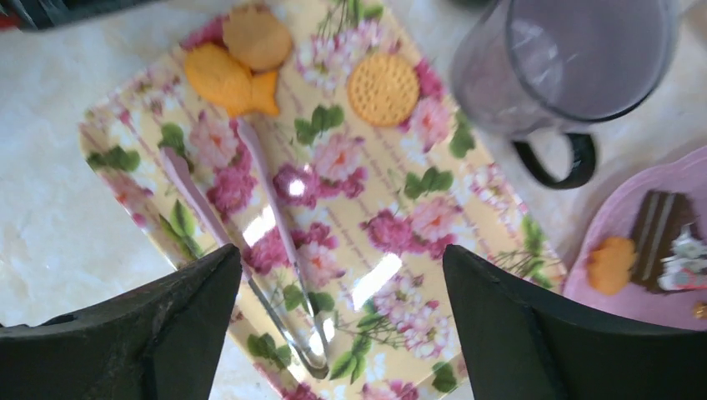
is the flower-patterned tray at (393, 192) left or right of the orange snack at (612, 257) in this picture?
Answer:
Left.
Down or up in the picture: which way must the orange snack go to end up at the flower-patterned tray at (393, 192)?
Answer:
Up.
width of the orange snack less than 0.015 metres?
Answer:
No.
